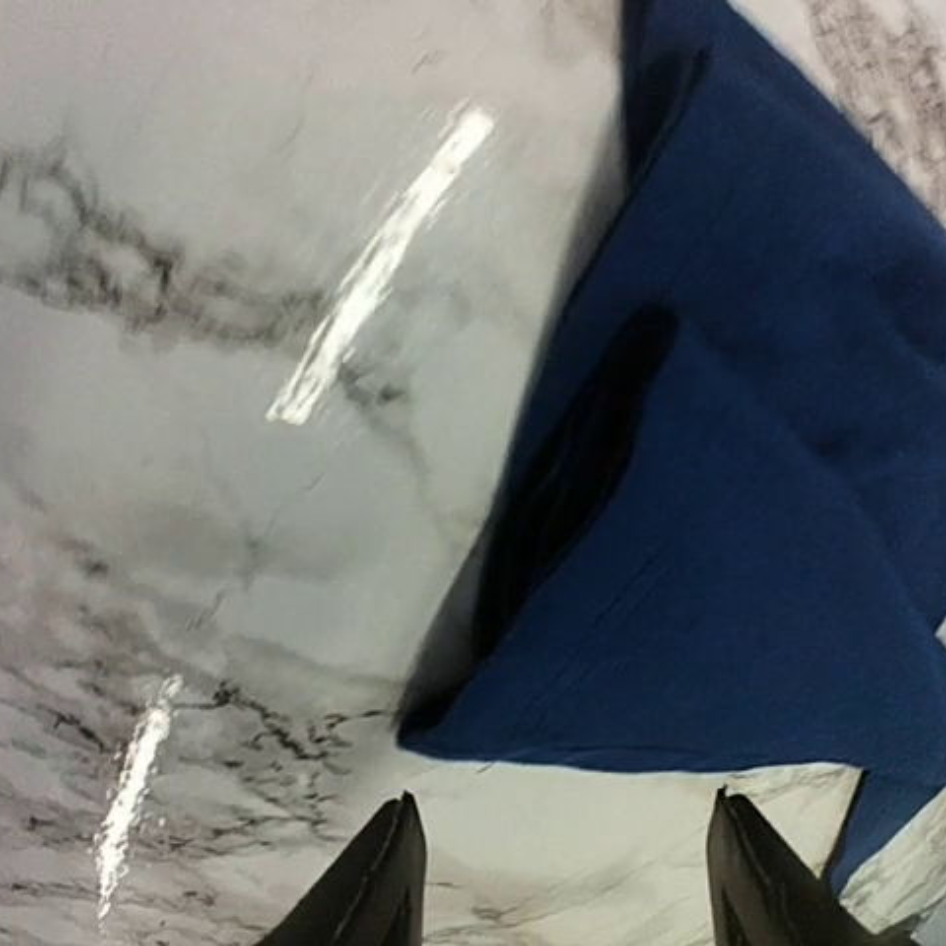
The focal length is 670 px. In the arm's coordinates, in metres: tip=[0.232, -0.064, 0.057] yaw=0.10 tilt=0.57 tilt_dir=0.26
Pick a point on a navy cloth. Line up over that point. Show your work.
Navy cloth: pixel (773, 432)
Where the gripper would land: (451, 694)
Error right in the image ≈ 0.081 m
Error up in the image ≈ 0.042 m
Image right, in the arm's axes = (cos(yaw), sin(yaw)) = (cos(0.10), sin(0.10)) = (0.995, 0.100)
Image up, in the arm's axes = (-sin(yaw), cos(yaw)) = (-0.100, 0.995)
Move = error right * image right + error up * image up = 0.081 * (0.995, 0.100) + 0.042 * (-0.100, 0.995) = (0.076, 0.050) m
New position = tip + move = (0.232, -0.064) + (0.076, 0.050) = (0.308, -0.014) m
Length of the move = sqrt(0.076^2 + 0.050^2) = 0.091 m
Lined up before moving (within 0.02 m)? 0.091 >= 0.02, so no
